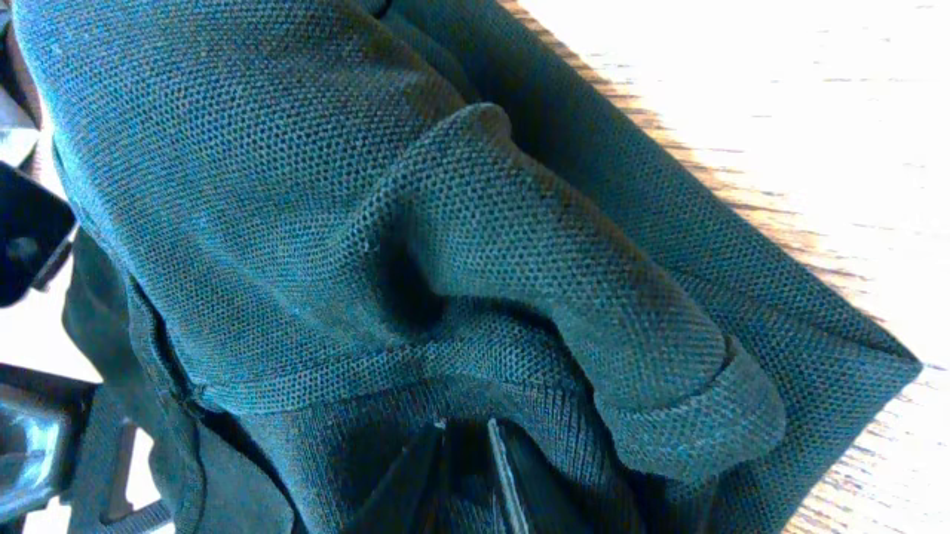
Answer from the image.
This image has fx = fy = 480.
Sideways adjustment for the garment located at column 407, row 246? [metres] left by 0.009 metres
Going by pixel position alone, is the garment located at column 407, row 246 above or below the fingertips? above
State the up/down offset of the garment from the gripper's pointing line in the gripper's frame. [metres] up by 0.043 metres
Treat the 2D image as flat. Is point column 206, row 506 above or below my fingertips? below
